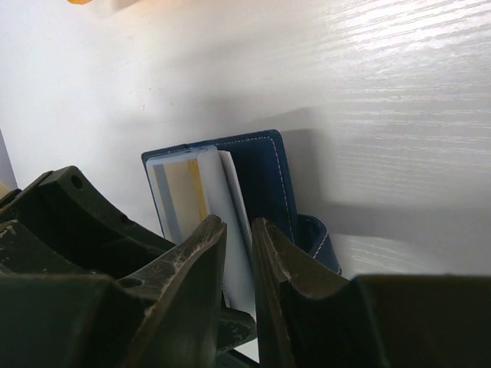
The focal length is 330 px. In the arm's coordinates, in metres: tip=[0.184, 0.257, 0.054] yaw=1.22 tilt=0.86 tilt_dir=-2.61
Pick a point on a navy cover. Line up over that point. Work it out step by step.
Navy cover: pixel (266, 176)
Going straight down, the gripper lands at: (286, 198)
Offset right in the picture ~ -0.015 m
Offset up in the picture ~ 0.007 m
Picture right, in the arm's axes = (cos(yaw), sin(yaw)) = (cos(1.22), sin(1.22)) = (0.344, 0.939)
Picture up, in the arm's axes = (-sin(yaw), cos(yaw)) = (-0.939, 0.344)
Move = offset right * picture right + offset up * picture up = -0.015 * (0.344, 0.939) + 0.007 * (-0.939, 0.344) = (-0.012, -0.012) m
New position = tip + move = (0.184, 0.257) + (-0.012, -0.012) = (0.172, 0.245) m
Length of the move = sqrt((-0.012)**2 + (-0.012)**2) = 0.017 m
Already lined up (within 0.02 m)? 0.017 < 0.02, so yes
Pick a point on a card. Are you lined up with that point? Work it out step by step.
Card: pixel (189, 195)
Going straight down, the gripper lands at: (286, 198)
Offset right in the picture ~ -0.045 m
Offset up in the picture ~ -0.004 m
Picture right, in the arm's axes = (cos(yaw), sin(yaw)) = (cos(1.22), sin(1.22)) = (0.344, 0.939)
Picture up, in the arm's axes = (-sin(yaw), cos(yaw)) = (-0.939, 0.344)
Move = offset right * picture right + offset up * picture up = -0.045 * (0.344, 0.939) + (-0.004) * (-0.939, 0.344) = (-0.012, -0.044) m
New position = tip + move = (0.184, 0.257) + (-0.012, -0.044) = (0.172, 0.213) m
Length of the move = sqrt((-0.012)**2 + (-0.044)**2) = 0.046 m
Lined up (within 0.02 m)? 0.046 >= 0.02, so no
